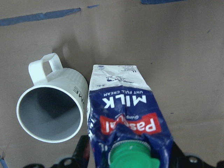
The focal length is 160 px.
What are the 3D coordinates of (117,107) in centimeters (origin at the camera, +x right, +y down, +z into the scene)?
(0.5, 2.1, 14.4)

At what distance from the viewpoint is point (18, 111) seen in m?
0.191

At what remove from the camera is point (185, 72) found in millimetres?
287

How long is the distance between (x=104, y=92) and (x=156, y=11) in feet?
0.543

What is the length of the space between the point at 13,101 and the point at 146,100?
25.2cm

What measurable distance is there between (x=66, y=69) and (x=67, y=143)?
163mm

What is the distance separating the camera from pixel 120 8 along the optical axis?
0.800ft

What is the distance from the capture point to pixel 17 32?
0.248 metres

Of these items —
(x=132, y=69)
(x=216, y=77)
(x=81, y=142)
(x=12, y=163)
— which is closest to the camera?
(x=81, y=142)

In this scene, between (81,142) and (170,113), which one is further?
(170,113)

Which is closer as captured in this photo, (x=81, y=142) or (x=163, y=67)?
(x=81, y=142)

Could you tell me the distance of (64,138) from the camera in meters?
0.212

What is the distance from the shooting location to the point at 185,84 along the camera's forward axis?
0.295 m

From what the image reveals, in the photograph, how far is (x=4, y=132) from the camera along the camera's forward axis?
31.3 centimetres

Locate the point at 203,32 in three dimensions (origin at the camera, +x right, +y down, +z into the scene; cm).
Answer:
(14.8, -8.4, 26.4)

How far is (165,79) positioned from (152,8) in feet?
0.394

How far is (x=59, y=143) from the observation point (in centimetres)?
33.0
